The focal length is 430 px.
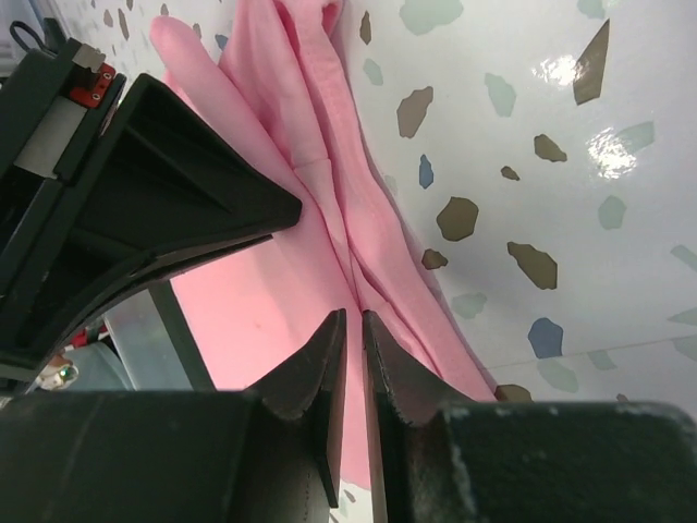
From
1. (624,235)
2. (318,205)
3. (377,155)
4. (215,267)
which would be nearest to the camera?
(624,235)

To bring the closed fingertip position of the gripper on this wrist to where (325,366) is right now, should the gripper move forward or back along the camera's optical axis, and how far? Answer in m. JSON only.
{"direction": "back", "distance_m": 0.055}

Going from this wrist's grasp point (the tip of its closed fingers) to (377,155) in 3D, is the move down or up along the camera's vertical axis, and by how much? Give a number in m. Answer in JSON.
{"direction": "up", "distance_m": 0.062}

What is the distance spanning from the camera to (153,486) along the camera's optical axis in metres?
0.030

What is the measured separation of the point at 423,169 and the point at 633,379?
9.4 cm

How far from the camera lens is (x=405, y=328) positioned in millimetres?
183

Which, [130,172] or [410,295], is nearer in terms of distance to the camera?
[130,172]

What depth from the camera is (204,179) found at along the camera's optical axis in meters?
0.163

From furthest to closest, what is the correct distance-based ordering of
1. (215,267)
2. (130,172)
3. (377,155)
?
(215,267) → (377,155) → (130,172)

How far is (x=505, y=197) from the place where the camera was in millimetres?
135

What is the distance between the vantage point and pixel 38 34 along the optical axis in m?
0.454

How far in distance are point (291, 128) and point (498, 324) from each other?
0.116 m

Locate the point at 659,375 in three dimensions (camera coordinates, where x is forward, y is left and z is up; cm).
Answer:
(11.7, -8.4, -3.0)

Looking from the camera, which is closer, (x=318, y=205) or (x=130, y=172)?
(x=130, y=172)

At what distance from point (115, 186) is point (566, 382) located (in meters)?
0.163

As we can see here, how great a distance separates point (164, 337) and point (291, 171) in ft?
1.310

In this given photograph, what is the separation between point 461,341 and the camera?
16.9 centimetres

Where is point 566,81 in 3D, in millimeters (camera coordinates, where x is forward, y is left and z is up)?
(111, -55, 49)

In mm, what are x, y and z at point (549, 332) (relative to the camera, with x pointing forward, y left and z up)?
(139, -63, -21)

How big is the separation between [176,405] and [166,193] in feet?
0.446

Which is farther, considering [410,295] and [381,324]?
[410,295]

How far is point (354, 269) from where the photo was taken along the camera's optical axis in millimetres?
190

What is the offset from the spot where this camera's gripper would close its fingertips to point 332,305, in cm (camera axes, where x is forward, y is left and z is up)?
(4.8, 1.0, 0.1)

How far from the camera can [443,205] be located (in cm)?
15.3

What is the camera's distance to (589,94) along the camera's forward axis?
0.108 m

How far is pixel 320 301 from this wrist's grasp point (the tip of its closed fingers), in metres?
0.056

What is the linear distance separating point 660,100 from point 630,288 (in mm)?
48
